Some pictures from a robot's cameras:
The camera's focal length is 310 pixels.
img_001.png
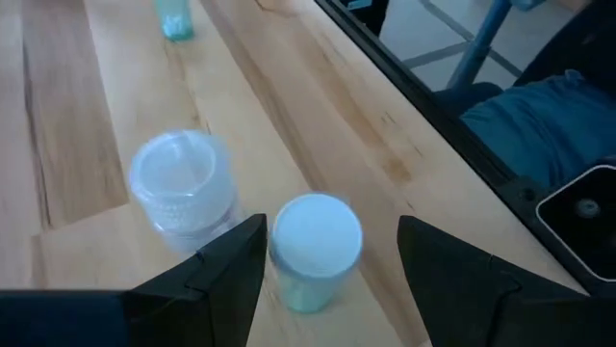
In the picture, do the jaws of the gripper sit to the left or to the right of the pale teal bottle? Right
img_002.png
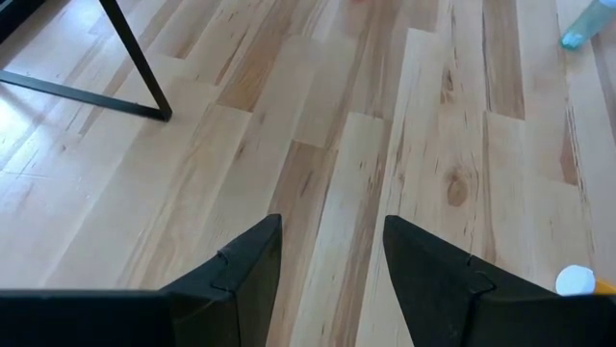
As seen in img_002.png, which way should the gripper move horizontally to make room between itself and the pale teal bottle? Left
